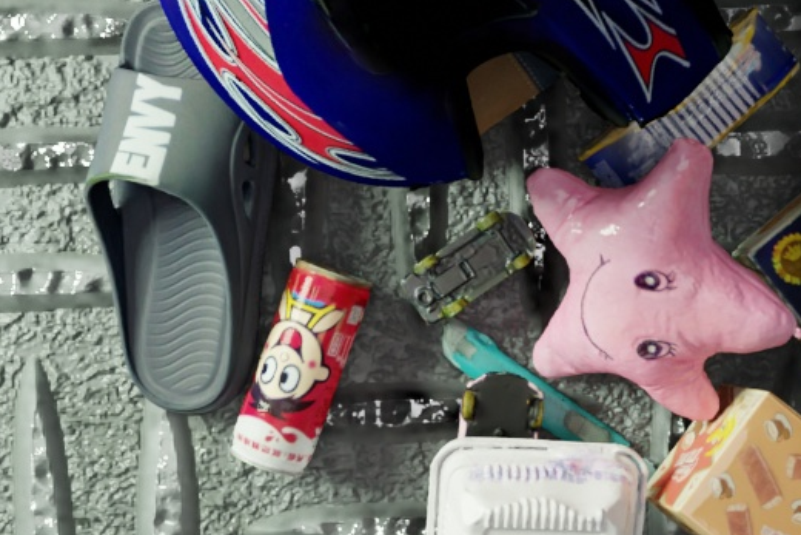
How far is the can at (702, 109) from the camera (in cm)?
90.1
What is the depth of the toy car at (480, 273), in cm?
91.9
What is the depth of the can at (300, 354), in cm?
90.9
